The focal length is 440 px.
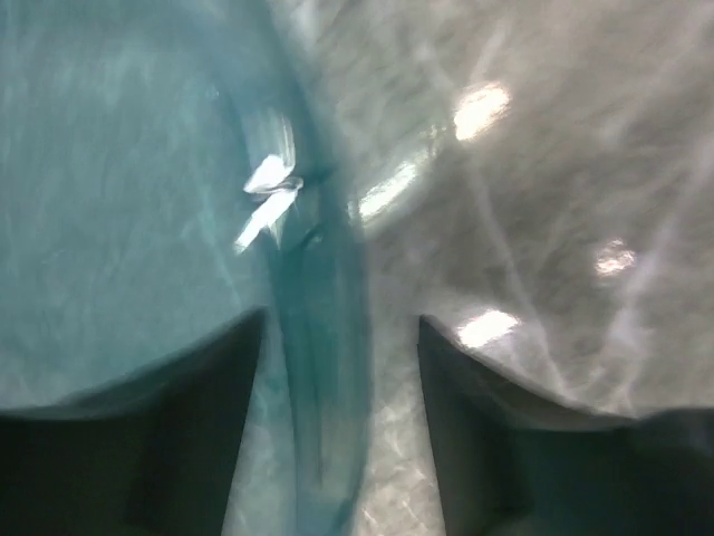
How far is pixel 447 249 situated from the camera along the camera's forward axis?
0.162 m

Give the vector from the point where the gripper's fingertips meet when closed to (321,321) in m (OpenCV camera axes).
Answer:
(-0.009, 0.005, 0.048)

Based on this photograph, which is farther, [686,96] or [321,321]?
[321,321]

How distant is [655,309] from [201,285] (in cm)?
19.1

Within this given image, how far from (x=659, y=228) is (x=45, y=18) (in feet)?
0.875

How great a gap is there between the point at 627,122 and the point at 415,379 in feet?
0.397

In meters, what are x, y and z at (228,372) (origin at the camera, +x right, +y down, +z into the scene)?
(-0.032, 0.026, 0.110)

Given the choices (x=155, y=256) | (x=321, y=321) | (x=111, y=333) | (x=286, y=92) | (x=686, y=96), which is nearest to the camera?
(x=686, y=96)

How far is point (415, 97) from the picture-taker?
0.149 m

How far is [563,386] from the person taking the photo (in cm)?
16.3

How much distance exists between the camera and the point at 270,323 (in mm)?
208

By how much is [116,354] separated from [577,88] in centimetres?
27.2

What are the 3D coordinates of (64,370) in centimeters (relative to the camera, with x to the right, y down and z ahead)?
(-19.7, 6.7, 29.2)

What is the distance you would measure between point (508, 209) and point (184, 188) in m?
0.142

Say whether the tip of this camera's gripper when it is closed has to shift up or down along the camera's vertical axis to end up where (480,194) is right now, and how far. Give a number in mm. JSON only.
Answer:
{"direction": "up", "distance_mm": 44}

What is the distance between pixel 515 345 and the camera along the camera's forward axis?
0.165m

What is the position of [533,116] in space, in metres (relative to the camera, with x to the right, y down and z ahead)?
(0.056, -0.049, 0.137)

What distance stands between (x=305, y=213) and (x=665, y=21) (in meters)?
0.130

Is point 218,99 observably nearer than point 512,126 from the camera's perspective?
No

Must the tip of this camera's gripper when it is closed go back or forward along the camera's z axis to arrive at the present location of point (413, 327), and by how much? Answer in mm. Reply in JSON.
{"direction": "forward", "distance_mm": 30}

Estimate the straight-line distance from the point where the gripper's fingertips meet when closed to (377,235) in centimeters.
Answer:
4.1

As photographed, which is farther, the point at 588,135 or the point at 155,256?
the point at 155,256

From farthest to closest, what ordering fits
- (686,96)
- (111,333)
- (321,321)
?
(111,333), (321,321), (686,96)

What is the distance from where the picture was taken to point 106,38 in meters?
0.190

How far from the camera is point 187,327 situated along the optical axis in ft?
0.758

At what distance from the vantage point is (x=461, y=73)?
0.141m

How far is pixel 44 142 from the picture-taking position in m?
0.226
